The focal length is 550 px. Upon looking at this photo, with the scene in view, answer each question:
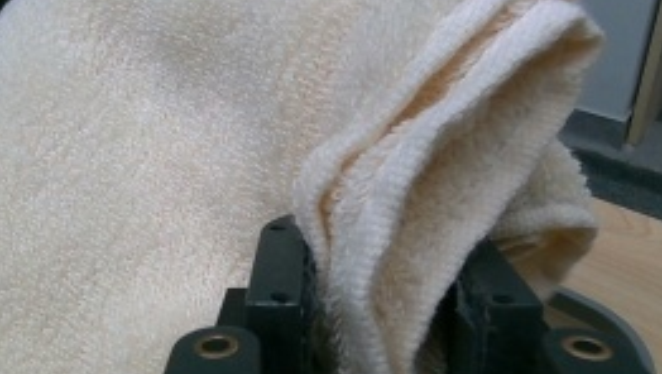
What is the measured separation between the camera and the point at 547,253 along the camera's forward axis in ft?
0.324

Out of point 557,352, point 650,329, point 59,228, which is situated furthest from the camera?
point 650,329

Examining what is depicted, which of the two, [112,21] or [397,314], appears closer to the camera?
[397,314]

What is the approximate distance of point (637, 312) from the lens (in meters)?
0.332

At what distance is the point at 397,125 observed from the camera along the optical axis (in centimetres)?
8.0

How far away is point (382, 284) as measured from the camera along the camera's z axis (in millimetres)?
78

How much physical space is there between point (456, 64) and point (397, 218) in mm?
23

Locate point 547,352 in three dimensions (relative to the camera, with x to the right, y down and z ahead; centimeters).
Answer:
(2.7, 2.1, 6.8)

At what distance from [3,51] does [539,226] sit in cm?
11.9

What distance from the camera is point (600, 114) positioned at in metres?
1.359

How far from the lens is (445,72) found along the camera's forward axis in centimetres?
7.8

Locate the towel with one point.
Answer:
(112,175)

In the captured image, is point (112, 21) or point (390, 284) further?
point (112, 21)

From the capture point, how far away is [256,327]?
74 mm

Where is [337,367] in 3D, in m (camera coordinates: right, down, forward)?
(0.001, 0.027, 0.081)

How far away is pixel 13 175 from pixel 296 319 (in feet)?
0.225

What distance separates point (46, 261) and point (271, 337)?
0.049m

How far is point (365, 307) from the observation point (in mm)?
74
